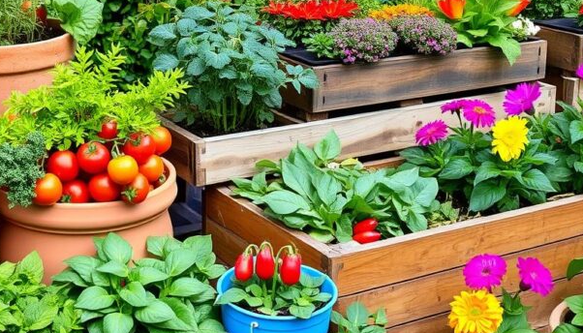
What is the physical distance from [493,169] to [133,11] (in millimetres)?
1810

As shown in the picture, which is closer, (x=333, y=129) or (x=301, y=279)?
(x=301, y=279)

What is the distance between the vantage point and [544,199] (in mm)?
3382

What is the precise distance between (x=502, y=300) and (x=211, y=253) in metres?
0.97

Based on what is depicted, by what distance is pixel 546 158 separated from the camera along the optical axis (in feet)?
11.1

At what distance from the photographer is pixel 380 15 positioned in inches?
158

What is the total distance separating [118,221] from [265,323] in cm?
59

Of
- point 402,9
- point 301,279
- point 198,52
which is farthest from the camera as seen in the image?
point 402,9

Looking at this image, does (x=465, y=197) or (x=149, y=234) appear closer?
(x=149, y=234)

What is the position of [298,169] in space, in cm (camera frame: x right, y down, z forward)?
(2, 1, 325)

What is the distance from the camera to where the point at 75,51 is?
3.48 metres

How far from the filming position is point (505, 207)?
339 centimetres

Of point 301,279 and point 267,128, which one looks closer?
point 301,279

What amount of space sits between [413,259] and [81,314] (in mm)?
1083

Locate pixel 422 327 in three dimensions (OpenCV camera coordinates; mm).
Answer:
(437, 537, 3150)

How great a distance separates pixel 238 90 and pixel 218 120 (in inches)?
7.7

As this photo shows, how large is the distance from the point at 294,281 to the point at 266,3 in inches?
69.6

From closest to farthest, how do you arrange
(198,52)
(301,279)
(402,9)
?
(301,279) < (198,52) < (402,9)

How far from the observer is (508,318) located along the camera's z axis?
292 centimetres

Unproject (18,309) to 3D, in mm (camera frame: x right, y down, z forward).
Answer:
(-741, 388, 2554)

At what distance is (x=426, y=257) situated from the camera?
3.09 metres

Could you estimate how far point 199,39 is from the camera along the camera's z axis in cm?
334

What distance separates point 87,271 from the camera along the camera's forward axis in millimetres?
2707
